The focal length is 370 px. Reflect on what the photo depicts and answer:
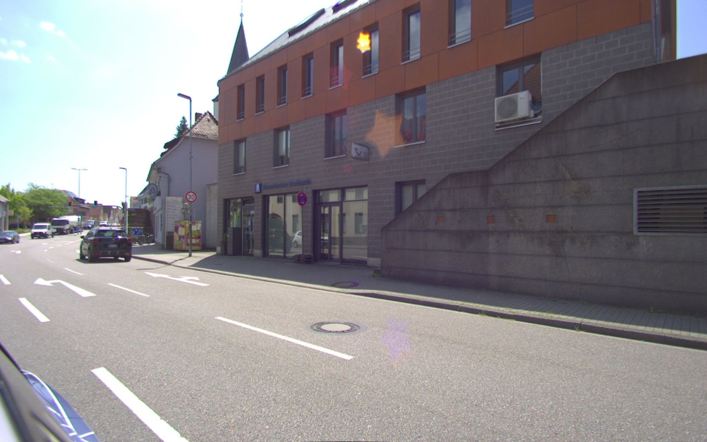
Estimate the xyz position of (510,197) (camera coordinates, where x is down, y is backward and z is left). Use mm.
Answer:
(-473, -8124, -3595)

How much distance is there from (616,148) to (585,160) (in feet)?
1.70

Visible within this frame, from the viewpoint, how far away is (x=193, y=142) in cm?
2643

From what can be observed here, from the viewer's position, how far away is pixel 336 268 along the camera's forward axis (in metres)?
13.3

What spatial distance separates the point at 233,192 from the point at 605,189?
54.6ft

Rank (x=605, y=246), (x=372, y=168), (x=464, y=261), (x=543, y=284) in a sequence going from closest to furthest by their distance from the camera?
(x=605, y=246) → (x=543, y=284) → (x=464, y=261) → (x=372, y=168)

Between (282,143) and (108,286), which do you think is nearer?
(108,286)

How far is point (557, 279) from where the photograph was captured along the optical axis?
7481mm

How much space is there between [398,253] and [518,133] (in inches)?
179

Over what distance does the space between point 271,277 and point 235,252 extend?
8489 millimetres

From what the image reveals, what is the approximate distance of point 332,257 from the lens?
49.3 ft

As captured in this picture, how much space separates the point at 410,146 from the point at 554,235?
19.3 feet

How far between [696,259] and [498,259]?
3.25 metres

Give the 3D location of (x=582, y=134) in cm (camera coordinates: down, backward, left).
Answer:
(-164, -727, -464)

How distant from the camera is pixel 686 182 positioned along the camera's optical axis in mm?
6231

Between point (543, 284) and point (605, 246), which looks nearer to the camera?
point (605, 246)

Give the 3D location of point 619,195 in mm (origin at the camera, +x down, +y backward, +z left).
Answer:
(-446, -6833, -5053)

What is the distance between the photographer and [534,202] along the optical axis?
7.80 metres

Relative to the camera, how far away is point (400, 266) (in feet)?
32.8

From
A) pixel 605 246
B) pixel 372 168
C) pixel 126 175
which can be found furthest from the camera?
pixel 126 175

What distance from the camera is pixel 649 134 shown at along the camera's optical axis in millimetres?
6545

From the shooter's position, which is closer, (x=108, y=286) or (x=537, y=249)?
(x=537, y=249)

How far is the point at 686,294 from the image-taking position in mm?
6203
